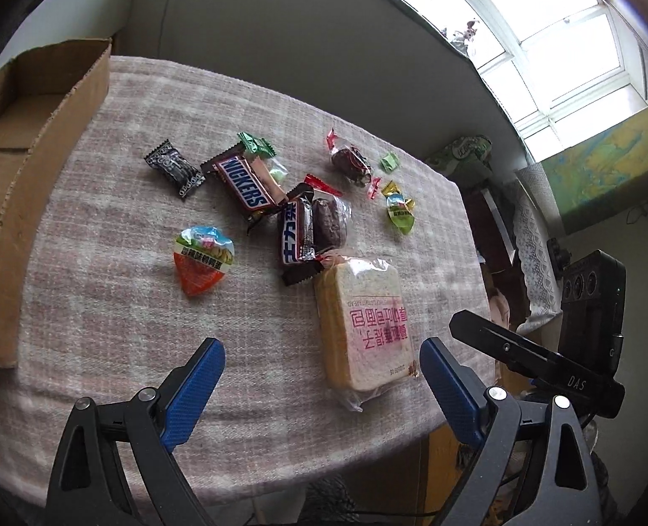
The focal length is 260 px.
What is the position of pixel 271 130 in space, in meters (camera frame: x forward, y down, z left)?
(0.246, -0.141, 0.056)

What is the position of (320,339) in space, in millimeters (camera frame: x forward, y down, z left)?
(204, 62, 3)

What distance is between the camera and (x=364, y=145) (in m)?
0.333

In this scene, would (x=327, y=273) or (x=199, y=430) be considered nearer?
(x=199, y=430)

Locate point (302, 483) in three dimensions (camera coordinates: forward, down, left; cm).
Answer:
(15.2, 17.8, 1.7)

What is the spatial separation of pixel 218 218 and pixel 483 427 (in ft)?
0.673

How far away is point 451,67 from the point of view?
516 millimetres

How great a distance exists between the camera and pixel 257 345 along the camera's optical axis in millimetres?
174

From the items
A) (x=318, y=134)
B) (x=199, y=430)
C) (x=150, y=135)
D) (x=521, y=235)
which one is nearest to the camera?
(x=199, y=430)

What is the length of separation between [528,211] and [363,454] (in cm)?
130.4

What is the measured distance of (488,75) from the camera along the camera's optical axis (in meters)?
1.123

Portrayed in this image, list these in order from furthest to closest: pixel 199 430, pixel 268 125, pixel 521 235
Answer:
pixel 521 235
pixel 268 125
pixel 199 430

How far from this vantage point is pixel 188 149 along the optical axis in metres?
0.187

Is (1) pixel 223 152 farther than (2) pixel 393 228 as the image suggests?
No

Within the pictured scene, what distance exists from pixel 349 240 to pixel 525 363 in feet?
0.640

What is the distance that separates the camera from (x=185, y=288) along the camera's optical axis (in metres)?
0.155

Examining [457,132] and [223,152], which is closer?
[223,152]

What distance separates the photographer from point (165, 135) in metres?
0.177

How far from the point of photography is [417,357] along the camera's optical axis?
0.843ft

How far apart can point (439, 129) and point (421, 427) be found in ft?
2.937

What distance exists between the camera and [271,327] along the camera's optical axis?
0.605 ft

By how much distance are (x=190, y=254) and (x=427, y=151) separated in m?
0.976

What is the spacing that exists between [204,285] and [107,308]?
0.234 feet
